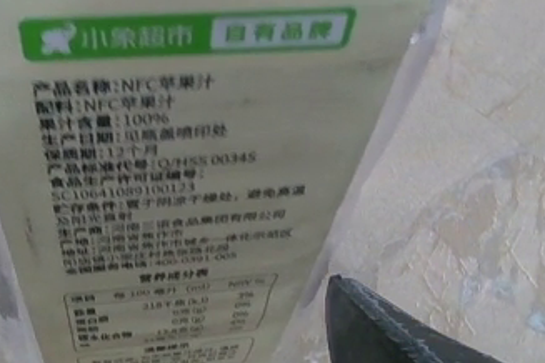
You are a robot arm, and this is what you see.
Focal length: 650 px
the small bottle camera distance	3 inches
